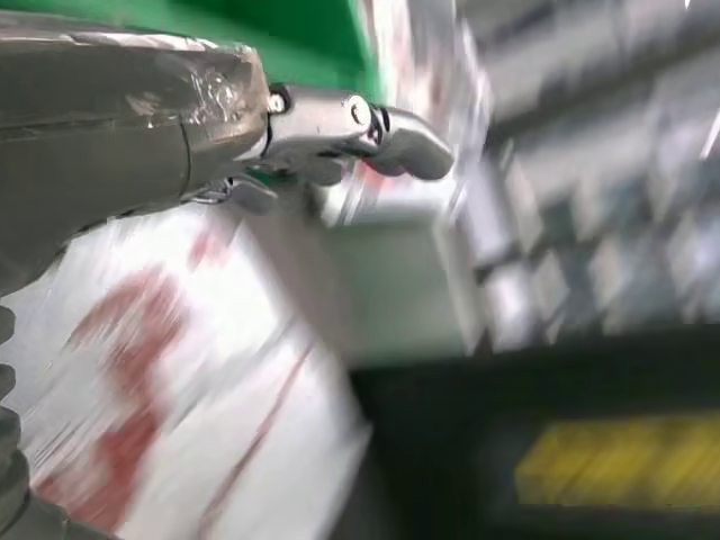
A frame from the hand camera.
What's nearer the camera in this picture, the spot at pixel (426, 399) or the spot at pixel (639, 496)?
the spot at pixel (639, 496)
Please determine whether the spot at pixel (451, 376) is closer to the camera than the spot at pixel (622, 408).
no
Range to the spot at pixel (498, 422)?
301 mm
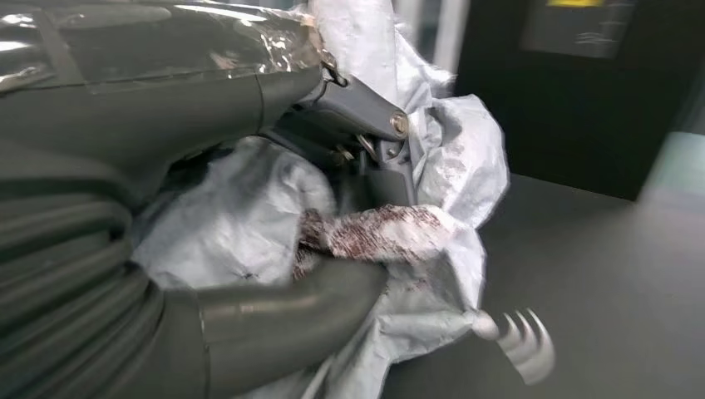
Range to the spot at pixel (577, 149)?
256 mm
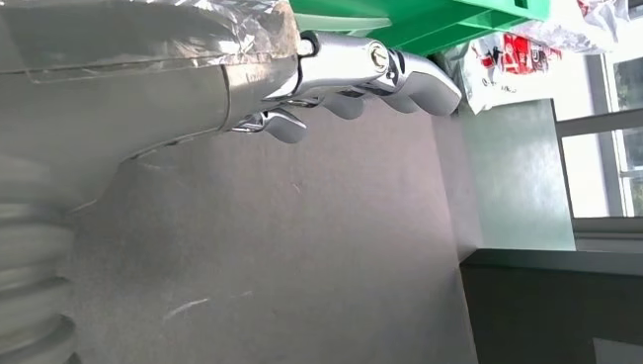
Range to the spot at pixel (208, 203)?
207 mm
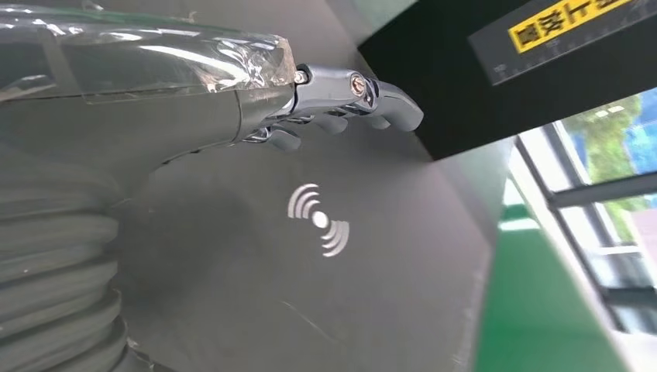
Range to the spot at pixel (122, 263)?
155 mm
